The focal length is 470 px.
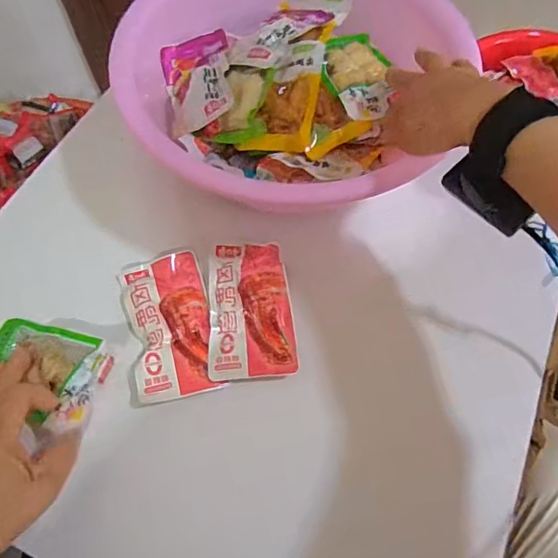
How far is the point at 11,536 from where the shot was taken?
307 millimetres

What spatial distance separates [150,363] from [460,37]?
0.434 m

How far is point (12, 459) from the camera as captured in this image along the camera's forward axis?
324 mm

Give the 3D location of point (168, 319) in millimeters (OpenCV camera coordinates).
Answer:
(-101, 37, 432)

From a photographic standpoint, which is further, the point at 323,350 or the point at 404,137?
the point at 323,350

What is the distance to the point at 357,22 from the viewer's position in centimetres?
55.5

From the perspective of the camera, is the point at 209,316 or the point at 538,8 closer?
the point at 209,316

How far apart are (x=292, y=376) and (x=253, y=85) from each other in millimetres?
288

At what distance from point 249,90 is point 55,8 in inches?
21.24

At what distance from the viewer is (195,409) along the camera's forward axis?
40.0 centimetres

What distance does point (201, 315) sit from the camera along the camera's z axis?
437 millimetres

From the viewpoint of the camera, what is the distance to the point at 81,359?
15.84 inches

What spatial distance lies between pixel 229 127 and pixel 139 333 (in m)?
0.220

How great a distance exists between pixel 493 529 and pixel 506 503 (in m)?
0.022

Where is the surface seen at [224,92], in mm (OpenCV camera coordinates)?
(-53, -181, 459)

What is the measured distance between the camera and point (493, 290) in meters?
0.468

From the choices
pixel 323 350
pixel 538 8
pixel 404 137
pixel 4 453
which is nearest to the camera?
pixel 4 453

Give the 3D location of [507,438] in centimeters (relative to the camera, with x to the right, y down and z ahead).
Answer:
(19.3, 13.5, 40.2)

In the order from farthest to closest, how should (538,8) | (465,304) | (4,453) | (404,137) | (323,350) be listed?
(538,8) > (465,304) > (323,350) > (404,137) > (4,453)

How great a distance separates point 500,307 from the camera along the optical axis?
461mm

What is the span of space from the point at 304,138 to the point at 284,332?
0.621 ft

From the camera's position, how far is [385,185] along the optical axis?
392 mm

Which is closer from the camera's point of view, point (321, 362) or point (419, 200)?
point (321, 362)
